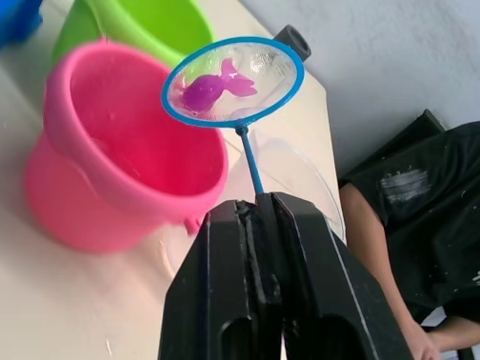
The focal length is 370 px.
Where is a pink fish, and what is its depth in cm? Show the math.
Position in the image: (208, 88)
Edge pixels: (182, 96), (243, 75)
Apparent size = sqrt((243 - 182)^2 + (96 - 75)^2) = 65 px
Real size ≈ 3.5 cm
Distance from the camera = focal length * real size / apparent size = 370 * 3.5 / 65 = 19.9 cm
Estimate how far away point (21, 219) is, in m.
0.228
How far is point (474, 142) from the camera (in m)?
0.742
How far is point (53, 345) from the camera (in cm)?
20.9
